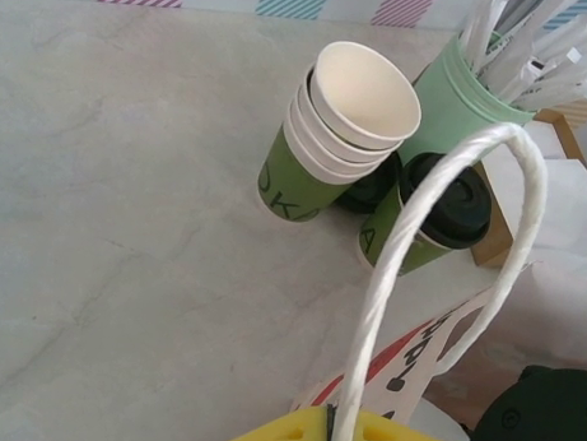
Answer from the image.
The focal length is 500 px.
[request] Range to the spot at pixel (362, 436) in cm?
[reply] Close to 7.7 cm.
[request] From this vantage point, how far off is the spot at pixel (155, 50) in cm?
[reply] The spot at pixel (155, 50) sits about 50.6 cm away.
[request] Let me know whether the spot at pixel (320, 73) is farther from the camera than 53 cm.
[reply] Nope.
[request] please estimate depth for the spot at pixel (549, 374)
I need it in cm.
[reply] 14.6 cm or so.
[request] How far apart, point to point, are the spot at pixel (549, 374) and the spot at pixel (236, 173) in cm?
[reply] Straight line: 36.5 cm.
